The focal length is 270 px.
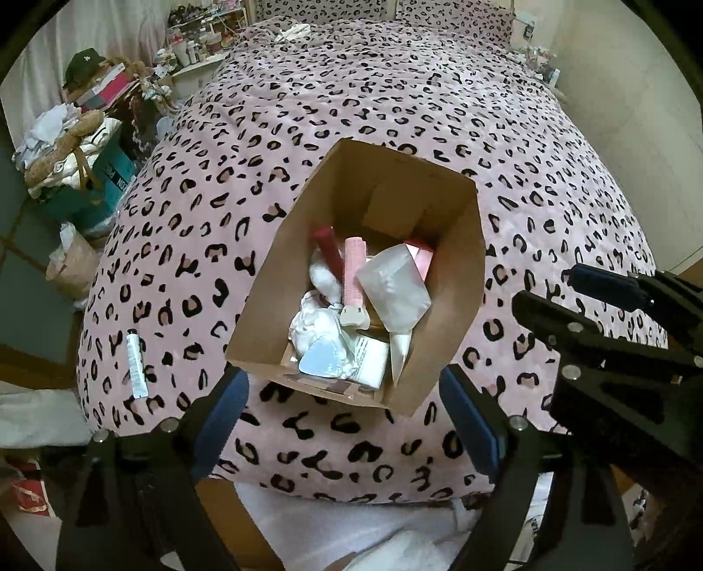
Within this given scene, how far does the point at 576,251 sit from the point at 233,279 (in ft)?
2.193

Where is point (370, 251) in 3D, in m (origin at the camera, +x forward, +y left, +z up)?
(0.380, -0.034, 0.060)

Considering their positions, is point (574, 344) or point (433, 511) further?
point (433, 511)

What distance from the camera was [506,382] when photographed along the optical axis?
34.1cm

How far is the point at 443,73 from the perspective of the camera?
677mm

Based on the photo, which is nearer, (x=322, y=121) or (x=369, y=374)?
(x=369, y=374)

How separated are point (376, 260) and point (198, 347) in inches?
10.61

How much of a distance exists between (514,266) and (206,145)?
0.650m

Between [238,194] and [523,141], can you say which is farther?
[523,141]

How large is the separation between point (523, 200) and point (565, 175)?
29.7cm

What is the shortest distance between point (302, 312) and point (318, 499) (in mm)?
276

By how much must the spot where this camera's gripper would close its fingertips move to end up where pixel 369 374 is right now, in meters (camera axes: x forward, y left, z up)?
(0.190, -0.028, -0.063)

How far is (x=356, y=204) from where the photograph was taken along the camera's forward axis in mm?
339

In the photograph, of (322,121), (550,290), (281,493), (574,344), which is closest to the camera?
(574,344)

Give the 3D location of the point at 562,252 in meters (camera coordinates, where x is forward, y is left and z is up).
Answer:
(0.420, -0.439, 0.084)

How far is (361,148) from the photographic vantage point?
26.5cm

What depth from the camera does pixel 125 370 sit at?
30.9cm

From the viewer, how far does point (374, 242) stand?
1.250 ft

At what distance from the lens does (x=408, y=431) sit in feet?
1.050

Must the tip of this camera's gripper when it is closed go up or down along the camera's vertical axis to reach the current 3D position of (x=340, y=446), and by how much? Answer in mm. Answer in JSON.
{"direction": "down", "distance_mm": 160}

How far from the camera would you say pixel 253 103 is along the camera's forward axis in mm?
534

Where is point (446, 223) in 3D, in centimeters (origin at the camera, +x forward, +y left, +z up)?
(31.0, -12.2, 8.6)

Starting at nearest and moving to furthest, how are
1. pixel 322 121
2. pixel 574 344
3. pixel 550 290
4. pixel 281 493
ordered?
pixel 574 344
pixel 281 493
pixel 550 290
pixel 322 121

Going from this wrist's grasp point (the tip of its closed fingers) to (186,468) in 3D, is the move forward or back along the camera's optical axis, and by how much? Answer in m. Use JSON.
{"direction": "back", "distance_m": 0.073}

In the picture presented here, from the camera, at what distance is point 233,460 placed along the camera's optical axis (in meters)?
0.290

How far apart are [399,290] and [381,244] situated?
0.112 m

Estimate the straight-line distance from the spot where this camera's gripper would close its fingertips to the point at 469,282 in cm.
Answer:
16.3
